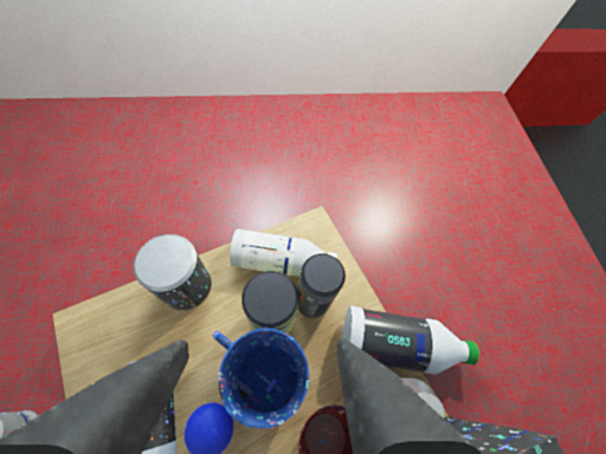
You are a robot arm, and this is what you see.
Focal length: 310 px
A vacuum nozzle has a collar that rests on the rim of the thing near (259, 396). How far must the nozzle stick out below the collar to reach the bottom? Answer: 0.113 m.
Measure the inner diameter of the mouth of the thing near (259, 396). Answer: 0.089 m.
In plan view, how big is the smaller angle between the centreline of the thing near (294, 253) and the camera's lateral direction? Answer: 8 deg.
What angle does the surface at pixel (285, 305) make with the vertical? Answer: 89 deg.
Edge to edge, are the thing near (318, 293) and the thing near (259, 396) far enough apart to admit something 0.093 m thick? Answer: No.
